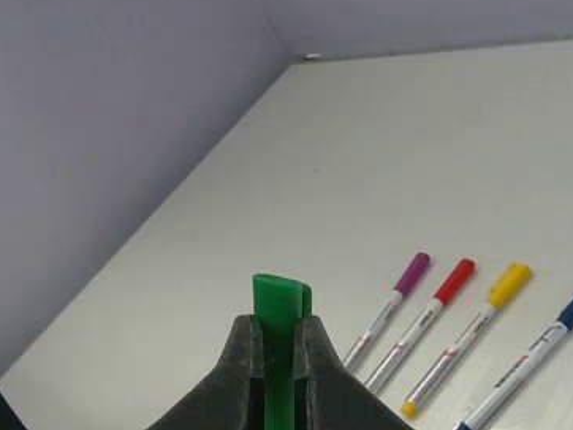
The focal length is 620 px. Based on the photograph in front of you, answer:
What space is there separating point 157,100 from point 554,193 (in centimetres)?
55.1

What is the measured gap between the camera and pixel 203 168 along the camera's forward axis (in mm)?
867

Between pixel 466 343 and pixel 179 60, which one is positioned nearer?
pixel 466 343

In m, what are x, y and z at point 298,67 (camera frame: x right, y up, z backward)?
(0.018, 0.221, -0.952)

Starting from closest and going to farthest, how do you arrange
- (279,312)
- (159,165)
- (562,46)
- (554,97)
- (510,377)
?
(279,312) → (510,377) → (554,97) → (562,46) → (159,165)

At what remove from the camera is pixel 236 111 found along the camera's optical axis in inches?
37.34

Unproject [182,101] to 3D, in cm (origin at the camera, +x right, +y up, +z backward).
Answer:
(-14.6, 15.8, -88.7)

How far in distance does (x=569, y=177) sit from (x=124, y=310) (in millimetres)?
477

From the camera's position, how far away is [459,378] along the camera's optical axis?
41.6 cm

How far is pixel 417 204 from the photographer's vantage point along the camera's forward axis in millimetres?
576

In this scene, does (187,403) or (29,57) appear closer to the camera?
(187,403)

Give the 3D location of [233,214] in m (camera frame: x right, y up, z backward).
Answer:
(-0.062, 0.000, -0.733)

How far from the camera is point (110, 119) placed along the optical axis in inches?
32.26

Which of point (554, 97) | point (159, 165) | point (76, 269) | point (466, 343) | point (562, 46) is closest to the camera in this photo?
point (466, 343)

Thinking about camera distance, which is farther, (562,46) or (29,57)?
(29,57)

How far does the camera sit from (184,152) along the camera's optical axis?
0.897 meters

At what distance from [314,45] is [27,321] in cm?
56.6

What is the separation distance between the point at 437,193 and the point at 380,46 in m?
0.368

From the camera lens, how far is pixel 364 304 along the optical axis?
0.513m

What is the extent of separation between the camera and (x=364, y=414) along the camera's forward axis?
0.084 m

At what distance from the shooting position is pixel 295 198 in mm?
689

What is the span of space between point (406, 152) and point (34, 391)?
0.480 m

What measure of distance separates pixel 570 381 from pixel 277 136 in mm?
526
